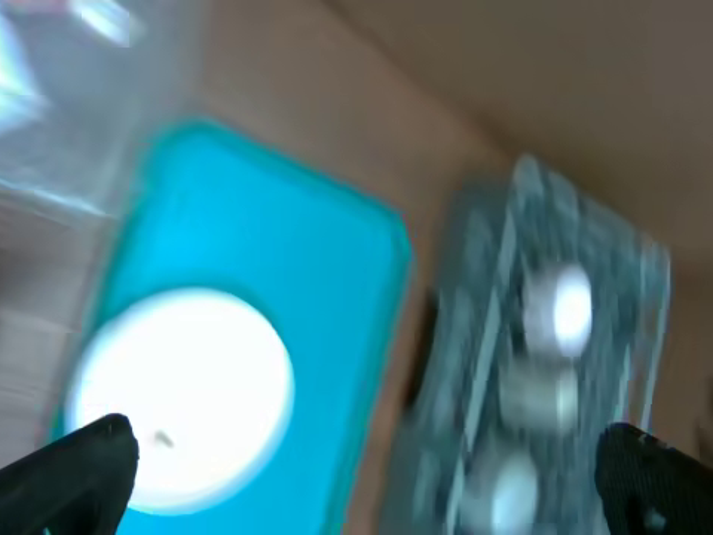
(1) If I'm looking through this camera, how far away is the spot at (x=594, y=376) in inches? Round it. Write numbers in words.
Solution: thirty-one inches
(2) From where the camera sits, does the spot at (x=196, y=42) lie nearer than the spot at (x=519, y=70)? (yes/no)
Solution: yes
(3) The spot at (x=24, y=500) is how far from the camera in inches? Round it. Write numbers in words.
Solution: three inches
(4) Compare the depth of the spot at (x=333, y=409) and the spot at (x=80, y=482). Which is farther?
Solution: the spot at (x=333, y=409)
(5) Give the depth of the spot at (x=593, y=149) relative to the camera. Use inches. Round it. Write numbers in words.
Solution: twenty-four inches
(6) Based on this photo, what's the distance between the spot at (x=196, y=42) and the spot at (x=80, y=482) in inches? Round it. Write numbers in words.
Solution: seventeen inches
